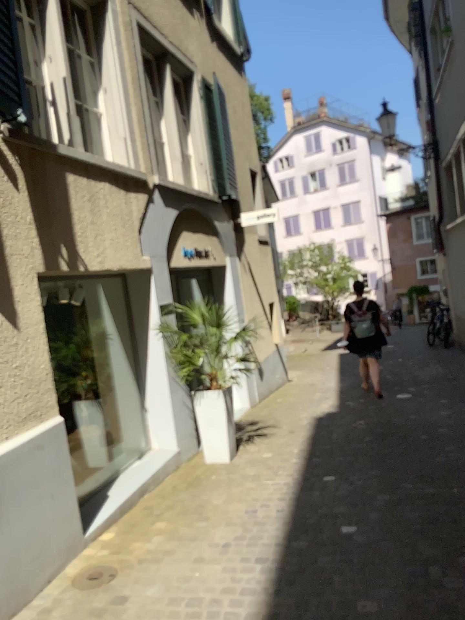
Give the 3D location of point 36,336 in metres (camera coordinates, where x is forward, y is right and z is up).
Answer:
(3.13, -1.20, -0.17)

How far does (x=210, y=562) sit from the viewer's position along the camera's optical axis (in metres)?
2.94

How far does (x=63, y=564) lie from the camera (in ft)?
10.2

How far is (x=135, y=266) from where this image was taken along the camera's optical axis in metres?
4.50

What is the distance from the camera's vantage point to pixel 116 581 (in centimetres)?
285

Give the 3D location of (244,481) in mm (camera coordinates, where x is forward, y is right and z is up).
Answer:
(4184, 91, -1419)

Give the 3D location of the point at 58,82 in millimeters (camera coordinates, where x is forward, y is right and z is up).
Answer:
(4051, -1386, 1786)

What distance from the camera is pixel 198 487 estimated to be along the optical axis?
4188mm

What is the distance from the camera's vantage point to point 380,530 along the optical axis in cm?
312

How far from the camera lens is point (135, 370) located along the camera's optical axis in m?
4.94

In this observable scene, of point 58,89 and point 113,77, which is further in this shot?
point 113,77

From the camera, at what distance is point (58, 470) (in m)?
3.21

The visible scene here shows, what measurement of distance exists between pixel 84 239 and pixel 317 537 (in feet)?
8.51

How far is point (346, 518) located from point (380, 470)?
92 centimetres

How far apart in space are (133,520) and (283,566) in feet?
4.33

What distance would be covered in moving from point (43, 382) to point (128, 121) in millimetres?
2778

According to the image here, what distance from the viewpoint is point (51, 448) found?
10.3ft

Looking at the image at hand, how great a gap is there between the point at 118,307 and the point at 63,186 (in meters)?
1.56

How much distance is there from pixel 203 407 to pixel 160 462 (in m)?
0.64
